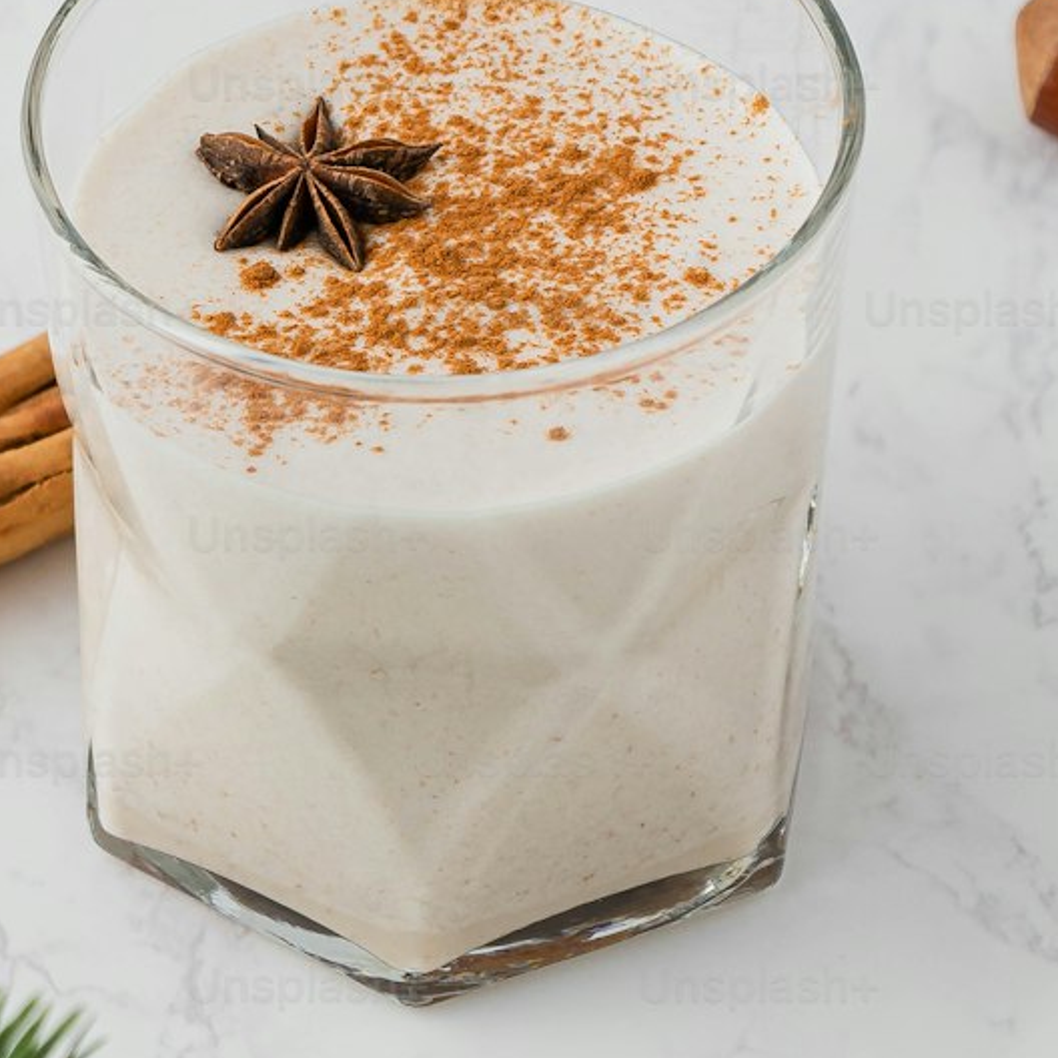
If I'm looking through this camera, how far away is the faceted glass tumbler? Reply in plain English.
About 18.3 inches.
Which has the larger distance to the camera, pixel (968,261) or pixel (233,710)? Reply in plain English.
Pixel (968,261) is the more distant one.
Give the depth of the star anise pod relative to the camera. Reply in plain English.
19.5 inches, roughly.
The glass rim: more than 26 inches from the lens or not?
Nope
Depth estimate for the creamy white drink, please. Reply in plain English.
Maybe 18.2 inches.
From pixel (35,864), how far is the glass rim at (507,373)? Reply in plain English.
Just about 4.2 inches.
